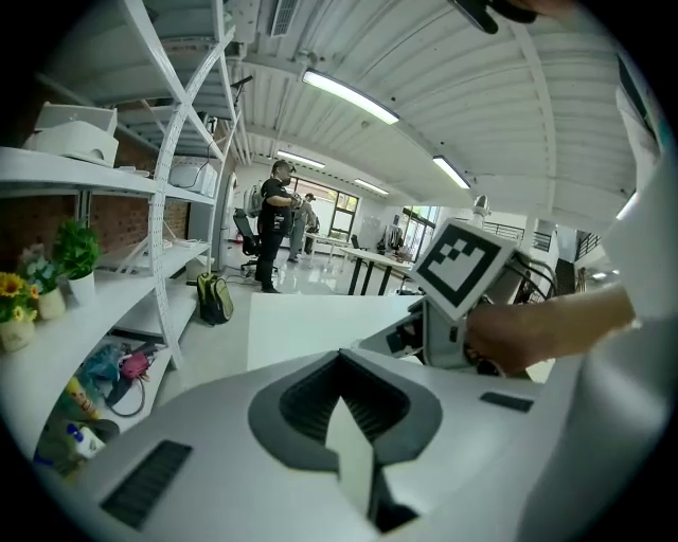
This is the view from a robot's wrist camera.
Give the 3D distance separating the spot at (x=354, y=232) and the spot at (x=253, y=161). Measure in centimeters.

roughly 378.9 cm

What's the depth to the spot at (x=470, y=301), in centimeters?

roughly 8.8 cm

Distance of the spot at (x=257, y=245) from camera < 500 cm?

yes

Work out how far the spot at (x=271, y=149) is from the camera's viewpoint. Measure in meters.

roughly 3.467 m

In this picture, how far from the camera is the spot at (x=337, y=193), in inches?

roughly 187.5 in

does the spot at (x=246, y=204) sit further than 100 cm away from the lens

yes

